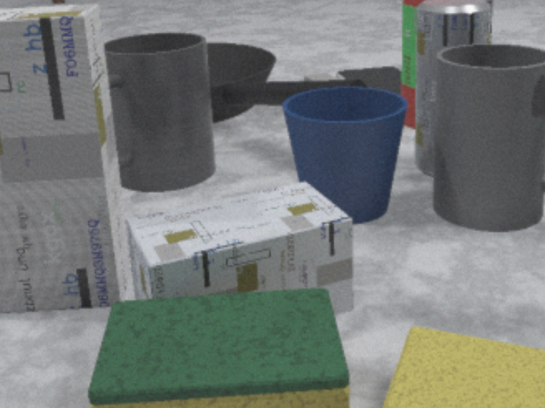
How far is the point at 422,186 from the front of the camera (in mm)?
538

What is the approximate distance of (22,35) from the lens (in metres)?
0.338

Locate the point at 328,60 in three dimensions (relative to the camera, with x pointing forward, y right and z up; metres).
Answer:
(0.929, 0.074, 0.193)

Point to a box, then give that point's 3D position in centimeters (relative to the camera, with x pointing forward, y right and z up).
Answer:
(245, 247), at (35.0, -1.4, -2.1)

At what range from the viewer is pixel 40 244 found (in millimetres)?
386

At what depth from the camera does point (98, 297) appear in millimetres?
401

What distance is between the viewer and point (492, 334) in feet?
1.209

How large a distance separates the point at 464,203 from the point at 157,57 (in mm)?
239

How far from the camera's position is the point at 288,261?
1.191 feet

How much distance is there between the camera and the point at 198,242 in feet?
1.152

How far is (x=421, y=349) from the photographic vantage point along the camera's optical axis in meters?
0.318

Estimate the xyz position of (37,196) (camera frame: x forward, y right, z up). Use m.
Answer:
(0.374, -0.126, 0.004)
